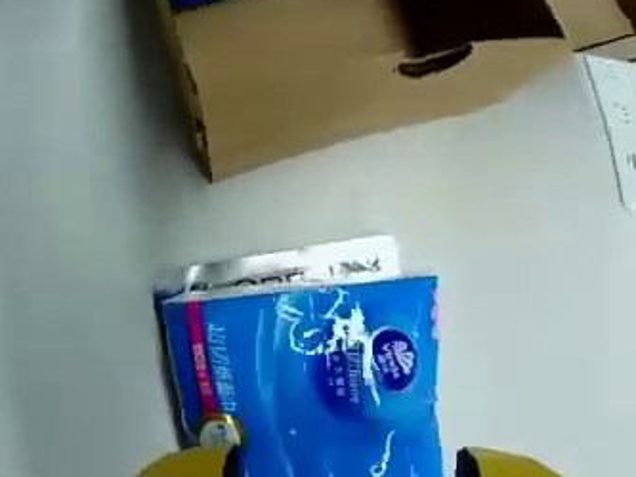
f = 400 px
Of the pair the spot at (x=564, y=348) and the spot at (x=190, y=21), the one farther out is the spot at (x=564, y=348).
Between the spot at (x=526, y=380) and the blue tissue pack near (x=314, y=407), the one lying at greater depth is the spot at (x=526, y=380).
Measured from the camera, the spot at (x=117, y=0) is 0.184 meters away.
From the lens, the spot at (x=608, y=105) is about 0.257 meters away.
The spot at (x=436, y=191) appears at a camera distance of 0.211 meters.
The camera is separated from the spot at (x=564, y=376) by 0.219 meters.
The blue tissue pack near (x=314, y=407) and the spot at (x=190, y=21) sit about 0.199 meters from each other.
